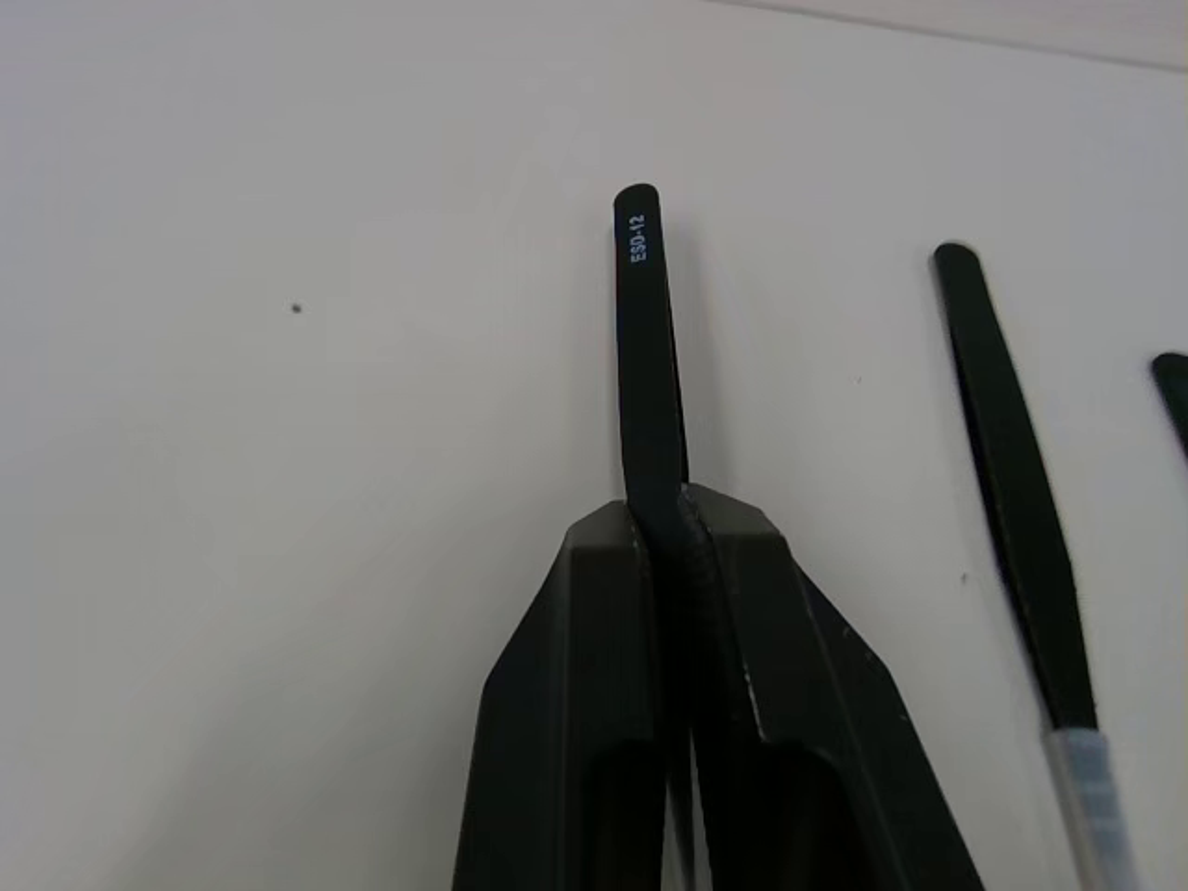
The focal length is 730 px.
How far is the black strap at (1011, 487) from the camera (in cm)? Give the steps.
True span: about 1.0 cm
Opposite edges: (983, 495), (1046, 478)
Span in the image = sqrt((1046 - 983)^2 + (495 - 478)^2) = 65 px
Distance from the camera = focal length * true span / span in the image = 730 * 1.0 / 65 = 11.2 cm
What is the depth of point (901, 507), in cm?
11.0
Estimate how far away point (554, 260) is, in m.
0.139
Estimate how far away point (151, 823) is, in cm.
8.3
